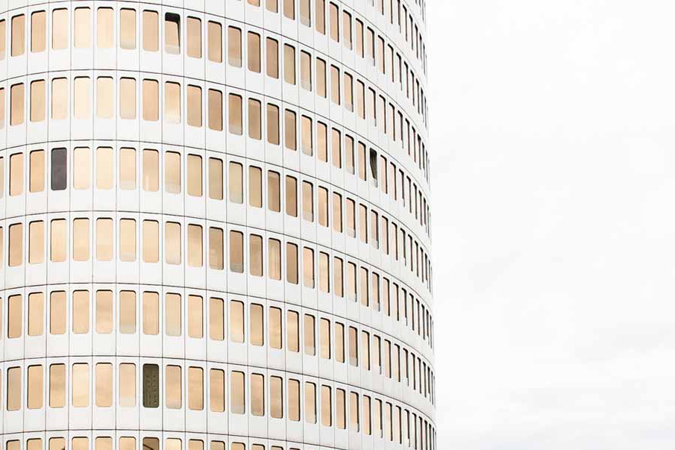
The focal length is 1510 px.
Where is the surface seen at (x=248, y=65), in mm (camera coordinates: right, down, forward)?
(-4589, -8295, 78245)

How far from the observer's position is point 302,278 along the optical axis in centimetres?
7990

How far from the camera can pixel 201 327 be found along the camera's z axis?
74.6m

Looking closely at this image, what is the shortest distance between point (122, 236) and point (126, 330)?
4.60 metres

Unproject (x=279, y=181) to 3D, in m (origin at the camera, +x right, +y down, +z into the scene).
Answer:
(-3.03, -2.26, 79.11)

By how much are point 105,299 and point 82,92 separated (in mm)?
10322

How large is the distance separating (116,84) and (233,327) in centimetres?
1347

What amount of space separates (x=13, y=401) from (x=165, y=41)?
63.5ft

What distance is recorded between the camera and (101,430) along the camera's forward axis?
2816 inches

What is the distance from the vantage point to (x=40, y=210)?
73307 millimetres

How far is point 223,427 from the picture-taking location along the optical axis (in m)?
74.5

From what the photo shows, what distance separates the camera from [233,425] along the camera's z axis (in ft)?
246

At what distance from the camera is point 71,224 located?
72864 mm

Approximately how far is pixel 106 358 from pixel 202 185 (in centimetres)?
997

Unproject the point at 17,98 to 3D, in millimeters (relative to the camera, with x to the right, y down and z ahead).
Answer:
(-16021, -6343, 74602)

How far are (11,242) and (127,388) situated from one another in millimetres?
9272

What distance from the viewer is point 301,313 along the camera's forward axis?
79477 mm

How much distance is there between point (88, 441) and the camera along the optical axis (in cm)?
7131
